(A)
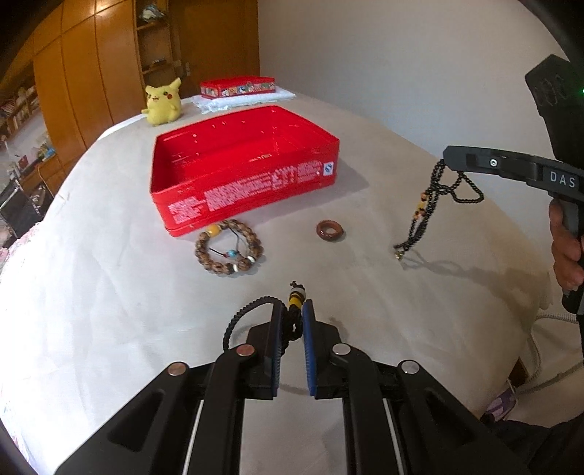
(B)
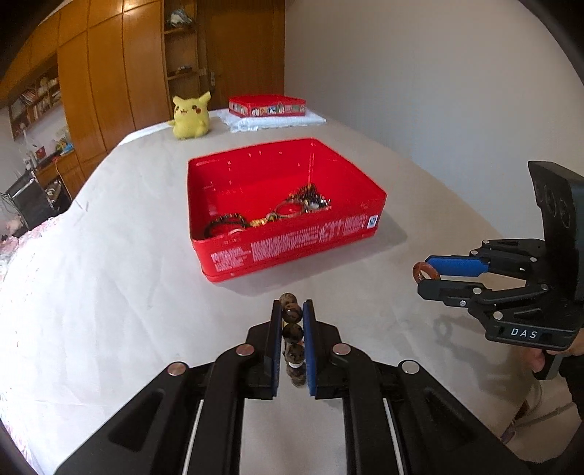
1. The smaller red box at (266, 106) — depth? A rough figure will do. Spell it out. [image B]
Six hundred seventy-one millimetres.
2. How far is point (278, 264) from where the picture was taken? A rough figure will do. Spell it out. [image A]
Two hundred twenty-two millimetres.
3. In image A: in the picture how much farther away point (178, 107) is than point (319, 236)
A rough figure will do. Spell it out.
Three hundred twenty-three millimetres.
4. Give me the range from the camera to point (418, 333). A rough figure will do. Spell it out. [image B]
Two hundred five millimetres.
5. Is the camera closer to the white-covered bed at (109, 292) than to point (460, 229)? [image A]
Yes.
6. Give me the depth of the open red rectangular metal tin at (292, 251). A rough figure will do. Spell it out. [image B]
Two hundred sixty-five millimetres.
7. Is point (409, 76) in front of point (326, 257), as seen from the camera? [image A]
No.
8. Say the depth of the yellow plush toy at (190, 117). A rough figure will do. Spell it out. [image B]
Five hundred fifty-seven millimetres.
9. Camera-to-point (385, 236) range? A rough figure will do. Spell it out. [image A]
Two hundred forty-nine millimetres.
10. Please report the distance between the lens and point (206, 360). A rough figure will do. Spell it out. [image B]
One hundred eighty-five millimetres.
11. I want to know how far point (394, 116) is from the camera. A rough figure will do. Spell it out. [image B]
One thousand fifty-nine millimetres.
